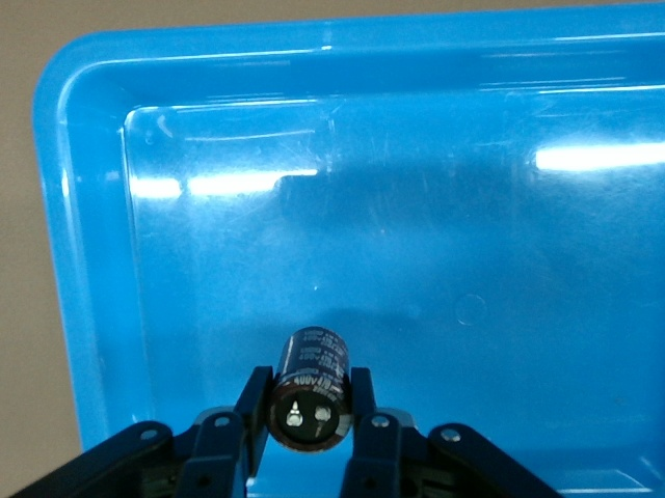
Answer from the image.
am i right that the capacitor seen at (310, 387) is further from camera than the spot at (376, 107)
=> nope
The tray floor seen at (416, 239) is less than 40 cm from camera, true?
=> yep
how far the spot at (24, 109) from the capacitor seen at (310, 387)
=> 19.8 cm
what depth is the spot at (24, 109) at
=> 19.9 cm
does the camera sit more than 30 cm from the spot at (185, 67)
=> nope
